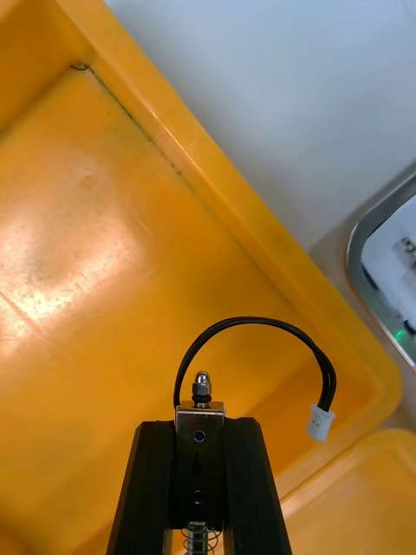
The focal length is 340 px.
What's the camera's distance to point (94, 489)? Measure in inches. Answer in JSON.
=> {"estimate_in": 10.8}
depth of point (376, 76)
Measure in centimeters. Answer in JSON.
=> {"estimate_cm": 23.2}
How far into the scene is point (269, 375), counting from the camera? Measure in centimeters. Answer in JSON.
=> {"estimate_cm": 26.6}
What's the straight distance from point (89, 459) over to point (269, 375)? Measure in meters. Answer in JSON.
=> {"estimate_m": 0.158}
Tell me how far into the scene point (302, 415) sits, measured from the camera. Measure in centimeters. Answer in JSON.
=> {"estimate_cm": 23.1}
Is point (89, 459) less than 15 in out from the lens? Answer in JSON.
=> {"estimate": true}
